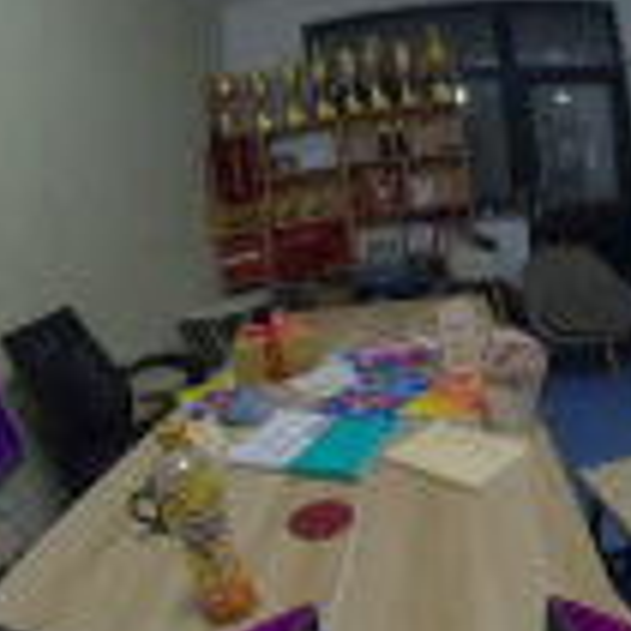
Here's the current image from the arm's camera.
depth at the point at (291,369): 127 centimeters.
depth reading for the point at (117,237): 272 centimeters.
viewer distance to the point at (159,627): 50 centimeters.
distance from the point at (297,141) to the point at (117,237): 155 centimeters.
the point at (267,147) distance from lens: 371 centimeters.
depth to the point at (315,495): 74 centimeters.
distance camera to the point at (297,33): 366 centimeters.
